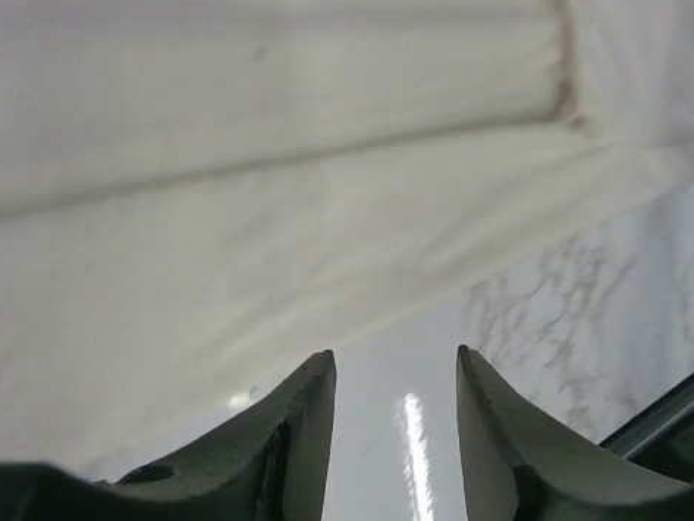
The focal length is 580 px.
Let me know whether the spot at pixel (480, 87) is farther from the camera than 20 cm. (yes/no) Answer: Yes.
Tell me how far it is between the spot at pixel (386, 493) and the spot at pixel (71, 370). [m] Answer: 0.202
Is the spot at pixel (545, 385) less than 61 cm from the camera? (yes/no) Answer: Yes.
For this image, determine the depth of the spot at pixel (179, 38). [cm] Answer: 22.9
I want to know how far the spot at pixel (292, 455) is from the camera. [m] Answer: 0.089
